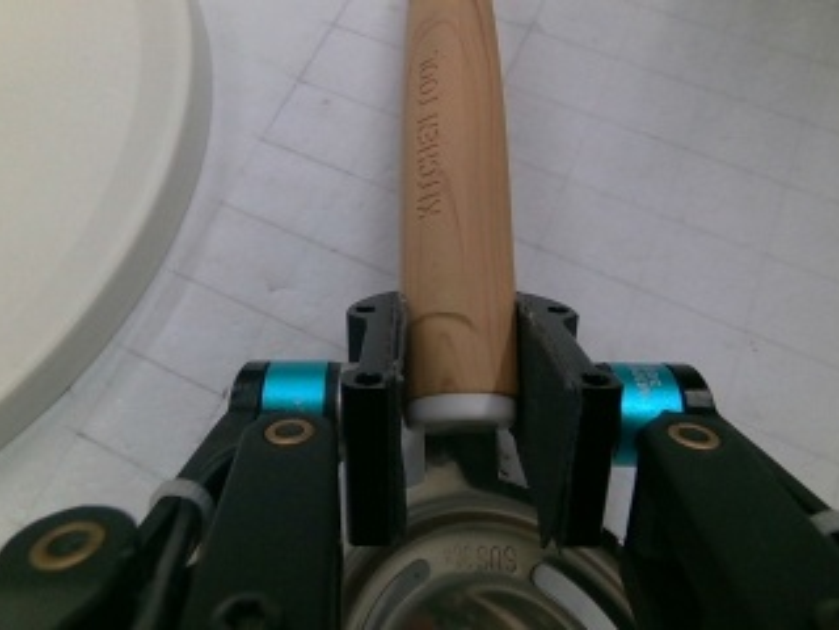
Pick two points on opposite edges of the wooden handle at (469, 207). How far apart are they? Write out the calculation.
Actual size: about 1.8 cm
Edges: (403, 211), (510, 206)
Apparent size = sqrt((510 - 403)^2 + (211 - 206)^2) = 107 px
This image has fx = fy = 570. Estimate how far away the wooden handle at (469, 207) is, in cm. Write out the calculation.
Depth = focal length * actual size / apparent size = 570 * 1.8 / 107 = 9.6 cm
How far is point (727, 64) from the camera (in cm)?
14.4
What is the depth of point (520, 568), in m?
0.085
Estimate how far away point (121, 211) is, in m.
0.122
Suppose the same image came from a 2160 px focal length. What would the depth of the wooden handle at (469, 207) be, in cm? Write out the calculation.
Depth = focal length * actual size / apparent size = 2160 * 1.8 / 107 = 36.3 cm
